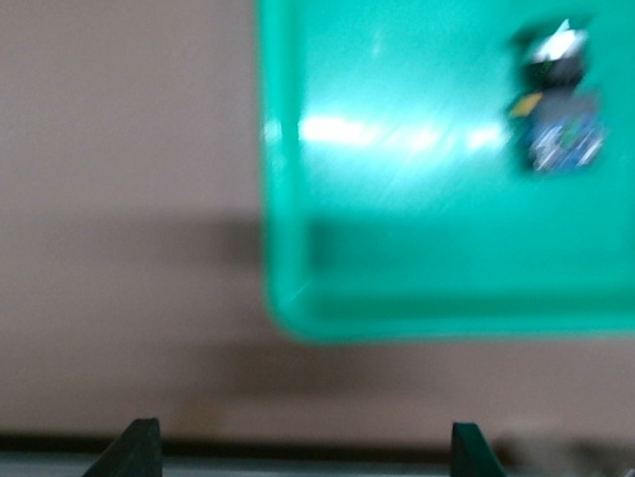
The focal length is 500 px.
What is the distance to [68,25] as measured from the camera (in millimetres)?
281

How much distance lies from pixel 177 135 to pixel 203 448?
0.190m

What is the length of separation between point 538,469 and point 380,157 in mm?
195

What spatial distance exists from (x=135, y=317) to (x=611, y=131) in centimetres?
29.9

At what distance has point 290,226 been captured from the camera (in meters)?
0.276

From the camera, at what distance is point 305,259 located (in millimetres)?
288

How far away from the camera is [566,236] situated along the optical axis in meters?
0.286

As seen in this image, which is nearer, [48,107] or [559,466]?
[559,466]

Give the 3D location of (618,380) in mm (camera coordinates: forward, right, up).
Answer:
(294, 187, -88)

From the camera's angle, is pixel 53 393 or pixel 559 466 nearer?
pixel 559 466

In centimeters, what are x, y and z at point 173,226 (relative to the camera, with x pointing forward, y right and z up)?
(29.1, -8.3, 0.7)

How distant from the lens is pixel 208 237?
292 mm

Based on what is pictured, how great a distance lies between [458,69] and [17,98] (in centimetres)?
24.7

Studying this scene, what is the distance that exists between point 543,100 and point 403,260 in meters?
0.115

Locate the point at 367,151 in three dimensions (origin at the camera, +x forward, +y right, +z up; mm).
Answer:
(284, 29, 49)

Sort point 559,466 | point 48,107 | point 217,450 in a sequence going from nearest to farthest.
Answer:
point 559,466, point 48,107, point 217,450

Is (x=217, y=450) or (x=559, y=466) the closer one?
(x=559, y=466)

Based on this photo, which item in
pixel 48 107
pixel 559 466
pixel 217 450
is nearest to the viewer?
pixel 559 466

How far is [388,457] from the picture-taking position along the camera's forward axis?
0.304 m

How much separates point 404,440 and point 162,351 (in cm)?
15.8

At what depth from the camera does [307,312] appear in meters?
0.276

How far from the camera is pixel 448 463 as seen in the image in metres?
0.302

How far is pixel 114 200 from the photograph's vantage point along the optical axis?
291mm
